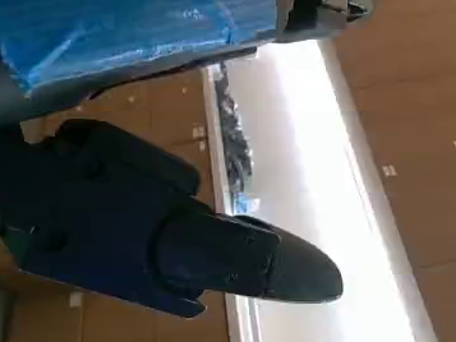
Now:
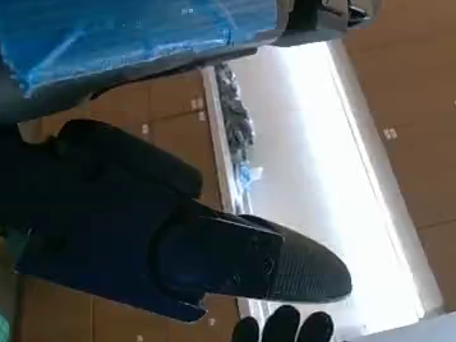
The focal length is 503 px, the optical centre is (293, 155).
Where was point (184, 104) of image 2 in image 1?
[185, 133]
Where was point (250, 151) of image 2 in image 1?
[249, 182]
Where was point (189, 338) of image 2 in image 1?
out of view
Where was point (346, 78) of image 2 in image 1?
[347, 114]
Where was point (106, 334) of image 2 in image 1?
out of view
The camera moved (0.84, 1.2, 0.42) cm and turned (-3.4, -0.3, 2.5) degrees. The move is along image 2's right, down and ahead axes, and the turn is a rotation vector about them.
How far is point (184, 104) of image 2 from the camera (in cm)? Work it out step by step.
Same point in image 1: (185, 133)
Lens distortion: small
Without the rotation = (185, 133) rotated by (3.4, 0.3, -2.5) degrees = (186, 108)
Parallax in y = 108 − 104 = 4 px, too small to triangulate
Depth ≈ 228.2 cm
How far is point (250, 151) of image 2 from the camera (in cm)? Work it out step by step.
Same point in image 1: (249, 182)
Lens distortion: small
Without the rotation = (249, 182) rotated by (3.4, 0.3, -2.5) degrees = (252, 154)
Parallax in y = 154 − 151 = 3 px, too small to triangulate
Depth ≈ 235.8 cm
